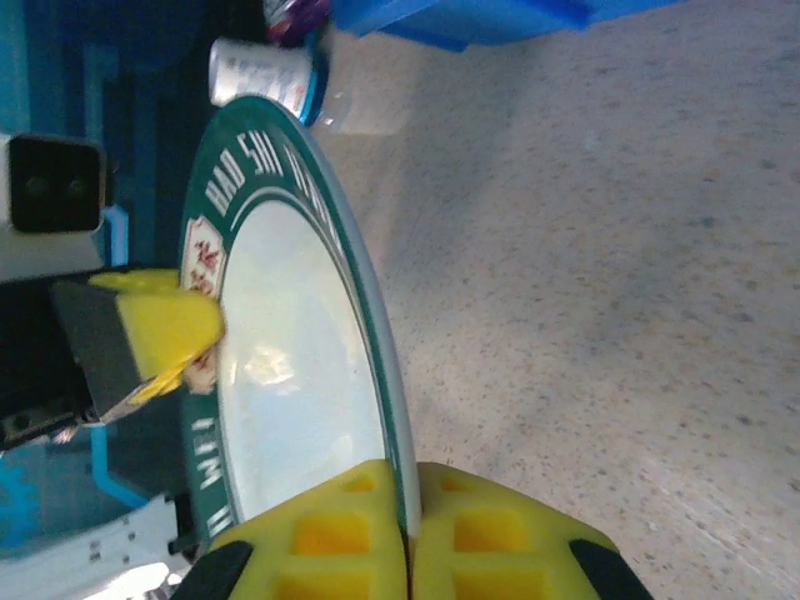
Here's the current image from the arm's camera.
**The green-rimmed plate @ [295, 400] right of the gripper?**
No.

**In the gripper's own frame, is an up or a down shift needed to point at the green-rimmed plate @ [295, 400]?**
Down.

